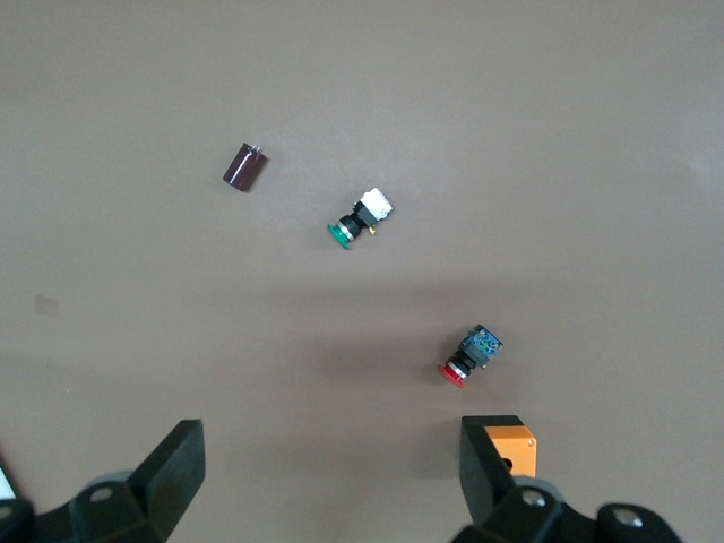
The estimated depth of point column 97, row 179 from the camera is five hundred forty-three millimetres.
The depth of point column 312, row 415 is five hundred eighty-two millimetres.
Point column 318, row 326 appears at a camera distance of five hundred sixty-six millimetres.
Between point column 484, row 505 and point column 260, row 424, the one that lies farther from the camera is point column 260, row 424.
The camera is separated from point column 385, row 498 by five hundred ninety-eight millimetres.
From the viewpoint of this photo, point column 514, row 304 is five hundred sixty-one millimetres away.
